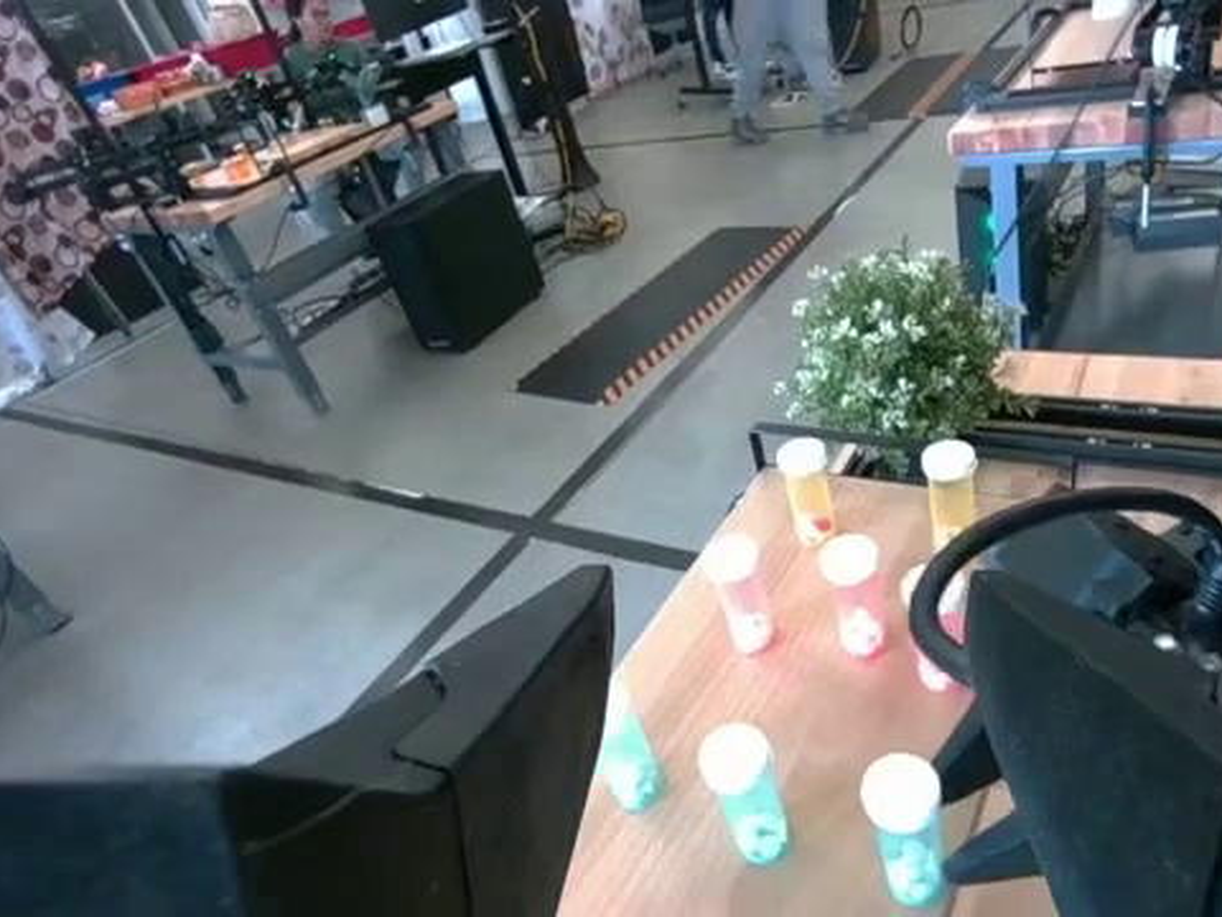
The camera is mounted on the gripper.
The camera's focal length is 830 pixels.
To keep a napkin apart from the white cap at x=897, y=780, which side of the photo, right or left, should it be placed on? Left.
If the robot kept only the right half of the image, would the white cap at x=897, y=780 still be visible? Yes.
